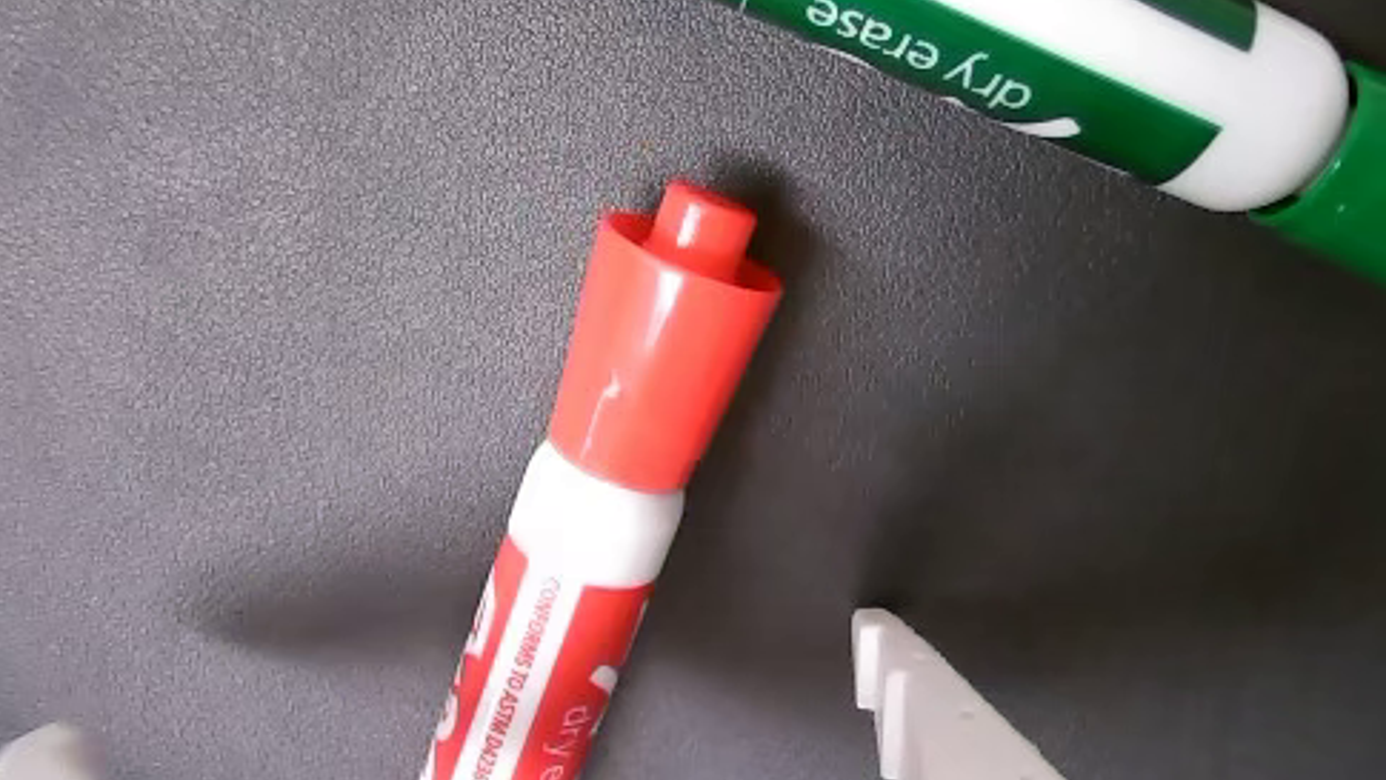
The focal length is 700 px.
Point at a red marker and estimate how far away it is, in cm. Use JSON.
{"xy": [672, 310], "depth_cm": 6.6}
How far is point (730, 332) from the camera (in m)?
0.07
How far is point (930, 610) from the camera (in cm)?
9.5
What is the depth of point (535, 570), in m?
0.08
